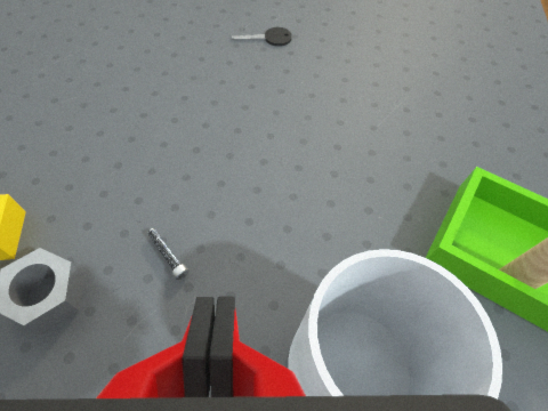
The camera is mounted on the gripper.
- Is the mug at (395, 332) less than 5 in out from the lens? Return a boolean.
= false
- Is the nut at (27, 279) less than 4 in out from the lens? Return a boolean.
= false
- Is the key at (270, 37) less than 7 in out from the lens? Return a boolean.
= false
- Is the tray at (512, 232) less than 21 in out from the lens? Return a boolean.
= true
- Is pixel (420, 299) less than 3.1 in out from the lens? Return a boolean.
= false
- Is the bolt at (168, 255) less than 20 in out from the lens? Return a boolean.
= true
